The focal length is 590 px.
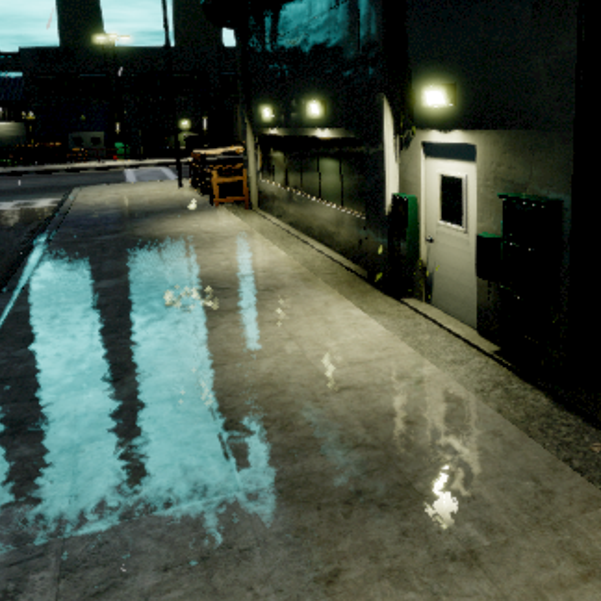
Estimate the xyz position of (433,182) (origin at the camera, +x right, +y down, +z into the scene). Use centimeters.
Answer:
(196, -176, 843)

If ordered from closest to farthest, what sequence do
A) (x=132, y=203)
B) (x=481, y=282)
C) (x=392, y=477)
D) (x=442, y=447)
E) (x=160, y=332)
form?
(x=392, y=477)
(x=442, y=447)
(x=481, y=282)
(x=160, y=332)
(x=132, y=203)

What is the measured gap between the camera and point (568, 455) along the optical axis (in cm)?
520

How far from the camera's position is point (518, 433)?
5.32 meters

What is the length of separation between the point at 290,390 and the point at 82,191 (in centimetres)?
2345

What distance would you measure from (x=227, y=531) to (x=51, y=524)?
52.0 inches

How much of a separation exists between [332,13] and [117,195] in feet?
53.0

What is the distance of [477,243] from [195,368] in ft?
12.2

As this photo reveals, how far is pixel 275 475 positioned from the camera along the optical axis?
5012mm

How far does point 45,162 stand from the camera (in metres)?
54.2

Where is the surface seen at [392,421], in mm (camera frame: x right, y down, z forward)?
(882, 1100, 5676)

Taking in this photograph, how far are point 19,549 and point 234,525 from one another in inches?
57.3

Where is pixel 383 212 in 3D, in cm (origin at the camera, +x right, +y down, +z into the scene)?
(139, -150, 964)

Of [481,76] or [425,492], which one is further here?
[481,76]

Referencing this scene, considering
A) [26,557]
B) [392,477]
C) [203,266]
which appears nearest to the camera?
[26,557]

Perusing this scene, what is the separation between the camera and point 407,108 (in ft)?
28.1

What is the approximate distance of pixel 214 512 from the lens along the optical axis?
15.2 ft

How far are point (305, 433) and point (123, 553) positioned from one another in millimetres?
1856

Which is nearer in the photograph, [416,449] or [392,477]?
[392,477]

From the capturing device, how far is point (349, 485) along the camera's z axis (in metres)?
4.81

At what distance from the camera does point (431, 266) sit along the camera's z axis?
29.2ft

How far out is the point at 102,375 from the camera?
7.18 meters

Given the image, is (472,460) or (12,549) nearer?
(12,549)
